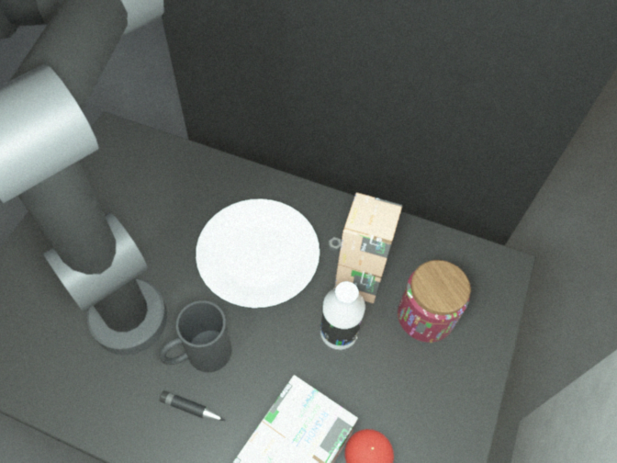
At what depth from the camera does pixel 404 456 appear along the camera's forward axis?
0.851 metres

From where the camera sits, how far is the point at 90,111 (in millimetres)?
2187

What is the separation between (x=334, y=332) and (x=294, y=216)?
236 mm

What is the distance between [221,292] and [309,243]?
0.167 metres

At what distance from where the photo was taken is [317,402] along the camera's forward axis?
0.788 metres

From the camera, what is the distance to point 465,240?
1.034 metres

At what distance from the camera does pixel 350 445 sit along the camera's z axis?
811mm

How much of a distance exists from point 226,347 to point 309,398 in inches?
5.96

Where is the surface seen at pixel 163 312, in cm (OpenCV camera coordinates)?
(-22.2, 12.5, 91.5)

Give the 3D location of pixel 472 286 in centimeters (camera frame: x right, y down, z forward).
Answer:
(26.3, 8.8, 99.0)

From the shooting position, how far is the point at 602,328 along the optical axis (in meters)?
1.813

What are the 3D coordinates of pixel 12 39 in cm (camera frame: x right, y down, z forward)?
(-119.1, -77.1, 236.9)

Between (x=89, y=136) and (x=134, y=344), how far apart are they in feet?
1.439

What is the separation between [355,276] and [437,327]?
0.452 feet

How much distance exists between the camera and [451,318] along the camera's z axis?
858mm

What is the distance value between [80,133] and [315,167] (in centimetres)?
101.1

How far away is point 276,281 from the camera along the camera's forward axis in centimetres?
97.8

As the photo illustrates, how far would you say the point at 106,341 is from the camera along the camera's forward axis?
0.885m
